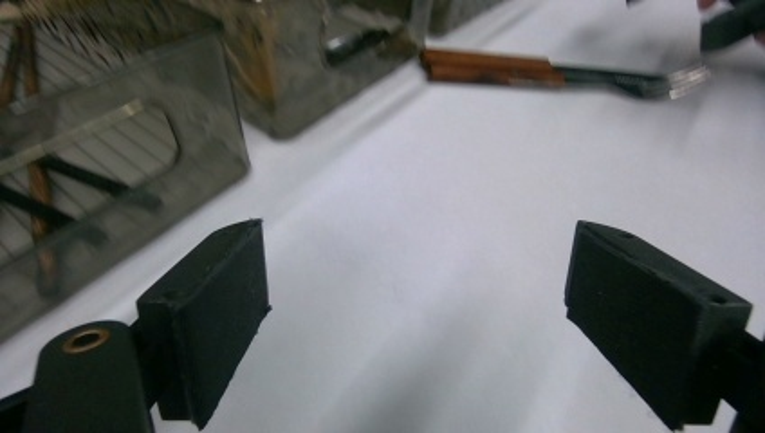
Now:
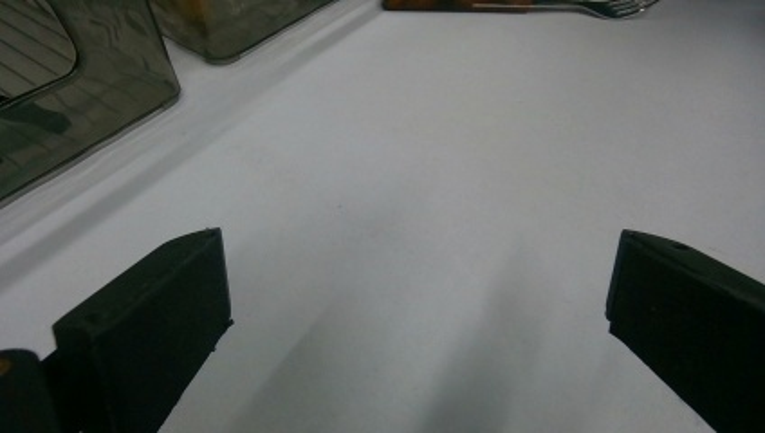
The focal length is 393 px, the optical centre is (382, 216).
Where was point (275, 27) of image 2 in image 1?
[332, 105]
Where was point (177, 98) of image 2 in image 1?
[247, 174]
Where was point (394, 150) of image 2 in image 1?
[444, 229]
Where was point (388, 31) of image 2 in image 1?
[433, 107]
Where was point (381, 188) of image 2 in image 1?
[435, 267]
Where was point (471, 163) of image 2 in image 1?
[517, 243]
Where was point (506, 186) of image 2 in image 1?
[550, 267]
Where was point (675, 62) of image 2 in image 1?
[703, 141]
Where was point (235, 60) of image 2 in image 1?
[297, 138]
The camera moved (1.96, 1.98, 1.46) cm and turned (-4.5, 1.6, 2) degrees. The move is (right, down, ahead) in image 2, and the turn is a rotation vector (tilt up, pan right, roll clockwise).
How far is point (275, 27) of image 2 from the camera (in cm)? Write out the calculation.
In image 1: (332, 105)
Lens distortion: small
With the camera's turn undone = (332, 105) rotated by (4.5, -1.6, -2) degrees = (315, 72)
Shift in y = 72 − 27 = 45 px
Pixels from centre = 72 − 216 = -144 px
Depth = (focal length × move down − pixels from centre × move ahead) ÷ shift = (393 × 1.98 − (-144) × 1.46) ÷ 45 = (778.14 − (-210.24)) ÷ 45 = 988.38 ÷ 45 = 22.0 cm
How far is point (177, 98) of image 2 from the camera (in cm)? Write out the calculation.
In image 1: (247, 174)
Lens distortion: small
With the camera's turn undone = (247, 174) rotated by (4.5, -1.6, -2) degrees = (231, 147)
Shift in x = 231 − 177 = 54 px
Pixels from centre = 231 − 382 = -151 px
Depth = (focal length × move right − pixels from centre × move ahead) ÷ shift = (393 × 1.96 − (-151) × 1.46) ÷ 54 = (770.28 − (-220.46)) ÷ 54 = 990.74 ÷ 54 = 18.3 cm
